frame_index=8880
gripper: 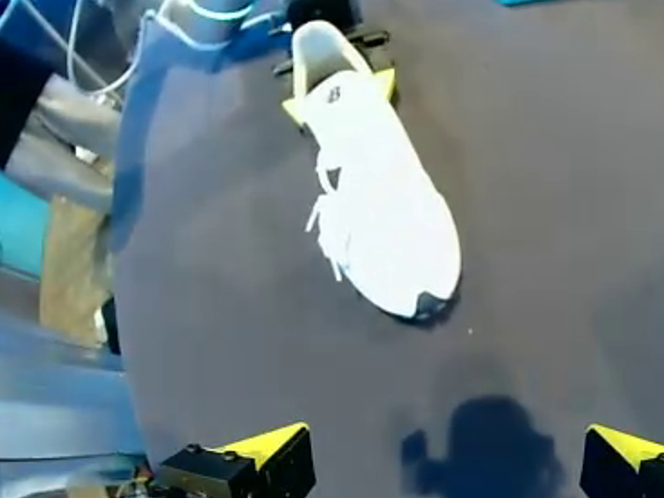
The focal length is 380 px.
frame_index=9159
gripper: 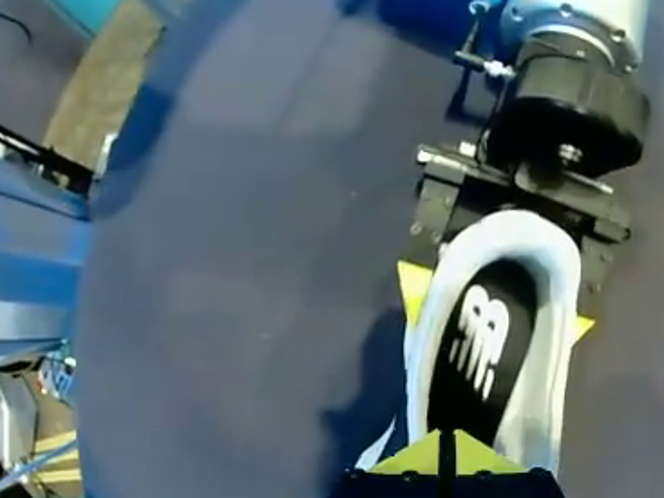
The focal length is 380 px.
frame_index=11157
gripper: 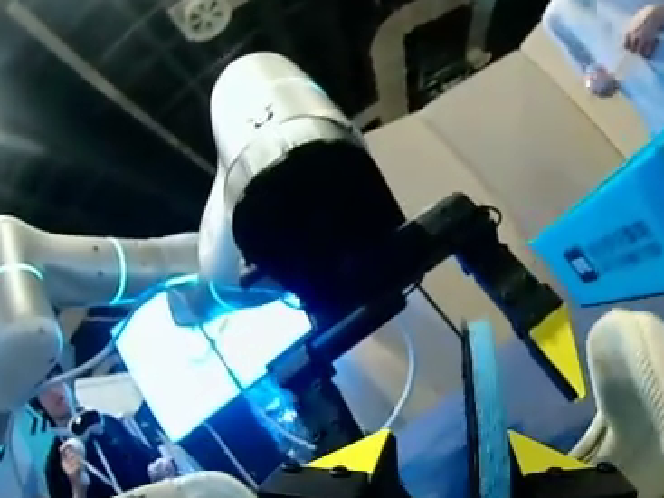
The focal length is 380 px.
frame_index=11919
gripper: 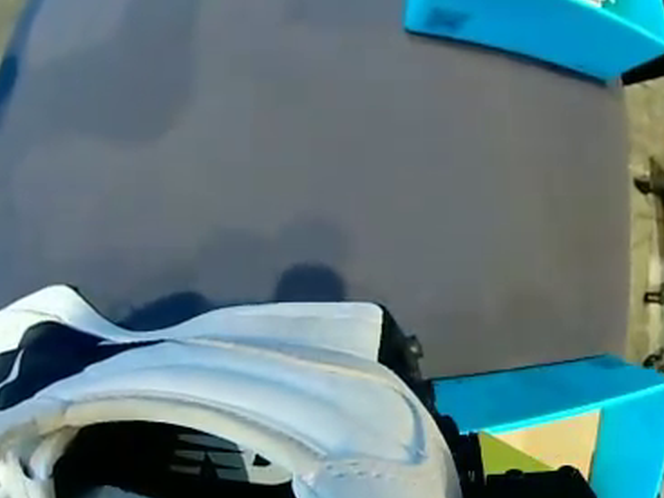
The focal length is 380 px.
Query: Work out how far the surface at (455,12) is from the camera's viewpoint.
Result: That's 33.9 centimetres.
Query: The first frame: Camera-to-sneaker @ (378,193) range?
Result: Around 28.9 centimetres.
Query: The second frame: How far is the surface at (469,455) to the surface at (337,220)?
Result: Roughly 20.5 centimetres in a straight line.
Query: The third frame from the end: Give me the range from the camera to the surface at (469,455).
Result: The depth is 8.7 centimetres.
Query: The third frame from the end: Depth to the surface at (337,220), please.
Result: 27.4 centimetres or so.
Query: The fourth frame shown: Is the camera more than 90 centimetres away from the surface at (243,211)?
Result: no
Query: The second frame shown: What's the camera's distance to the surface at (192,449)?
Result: Close to 27.5 centimetres.
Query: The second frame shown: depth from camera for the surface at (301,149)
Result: It's roughly 29.3 centimetres from the lens.
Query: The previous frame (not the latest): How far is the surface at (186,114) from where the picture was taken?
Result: 400.5 centimetres.
